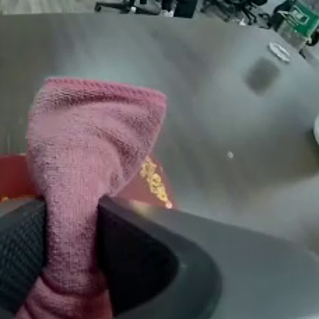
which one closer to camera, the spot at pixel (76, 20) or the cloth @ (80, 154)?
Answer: The cloth @ (80, 154) is closer.
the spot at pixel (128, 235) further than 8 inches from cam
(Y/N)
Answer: N
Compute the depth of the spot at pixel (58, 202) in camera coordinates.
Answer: Somewhere near 0.097 meters.
